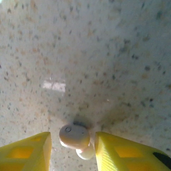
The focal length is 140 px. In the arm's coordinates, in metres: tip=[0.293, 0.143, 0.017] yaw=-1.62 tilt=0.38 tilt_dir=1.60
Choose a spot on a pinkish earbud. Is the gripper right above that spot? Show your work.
Pinkish earbud: pixel (74, 135)
Spot straight below the gripper: (72, 138)
Error right in the image ≈ 0.002 m
Error up in the image ≈ 0.005 m
Image right, in the arm's axes = (cos(yaw), sin(yaw)) = (cos(-1.62), sin(-1.62)) = (-0.049, -0.999)
Image up, in the arm's axes = (-sin(yaw), cos(yaw)) = (0.999, -0.049)
Move = error right × image right + error up × image up = 0.002 × (-0.049, -0.999) + 0.005 × (0.999, -0.049) = (0.005, -0.002) m
New position = tip + move = (0.293, 0.143) + (0.005, -0.002) = (0.298, 0.141) m
Distance to move = √(0.005² + (-0.002)²) = 0.005 m
Lined up (within 0.02 m)? 0.005 < 0.02, so yes
